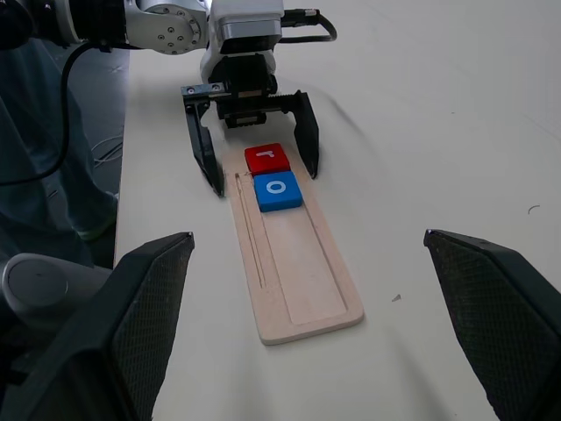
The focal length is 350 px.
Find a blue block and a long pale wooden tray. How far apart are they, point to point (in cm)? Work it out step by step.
Blue block: pixel (277, 190), depth: about 25.1 cm
Long pale wooden tray: pixel (302, 291), depth: about 21.5 cm
Offset across the image: about 6.7 cm
Depth offset = 25.1 - 21.5 = 3.6 cm
Total distance = sqrt(offset across the image^2 + depth offset^2) = sqrt(6.7^2 + 3.6^2) = 7.6 cm
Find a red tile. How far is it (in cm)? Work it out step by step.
Pixel: (267, 158)
Opposite edges: (247, 162), (286, 156)
Apparent span = sqrt((286 - 247)^2 + (162 - 156)^2) = 39 px
Actual span: about 3.1 cm
Distance = focal length * actual span / apparent span = 350 * 3.1 / 39 = 27.8 cm
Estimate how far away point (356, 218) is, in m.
0.26
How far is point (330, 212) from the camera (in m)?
0.26
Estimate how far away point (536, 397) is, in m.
0.06
